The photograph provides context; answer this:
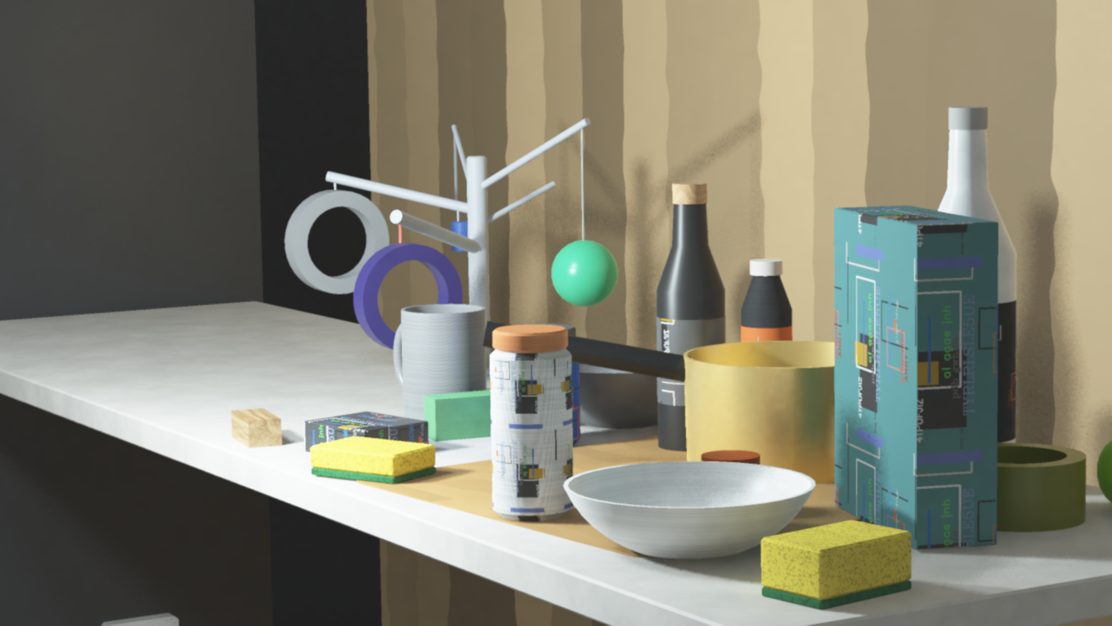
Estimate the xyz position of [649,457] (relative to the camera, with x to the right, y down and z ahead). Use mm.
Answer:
(80, 124, 2136)

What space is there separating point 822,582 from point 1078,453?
361 millimetres

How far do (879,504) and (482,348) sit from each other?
0.590 metres

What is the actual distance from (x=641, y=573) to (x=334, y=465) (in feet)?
1.446

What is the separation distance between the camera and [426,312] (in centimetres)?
235.2

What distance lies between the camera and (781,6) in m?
2.623

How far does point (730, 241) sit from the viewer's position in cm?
273.7

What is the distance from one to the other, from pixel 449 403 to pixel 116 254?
116.7cm

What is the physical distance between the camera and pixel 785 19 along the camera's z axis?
8.587 ft

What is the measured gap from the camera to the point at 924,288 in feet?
5.668

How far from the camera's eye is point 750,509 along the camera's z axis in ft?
5.544

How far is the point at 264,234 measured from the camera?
199.45 inches

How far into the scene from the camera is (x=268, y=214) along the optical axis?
5061mm

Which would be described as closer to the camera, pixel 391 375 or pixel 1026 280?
pixel 1026 280

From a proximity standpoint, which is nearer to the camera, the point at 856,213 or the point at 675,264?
the point at 856,213

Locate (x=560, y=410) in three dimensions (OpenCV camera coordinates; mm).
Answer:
(3, 73, 1863)
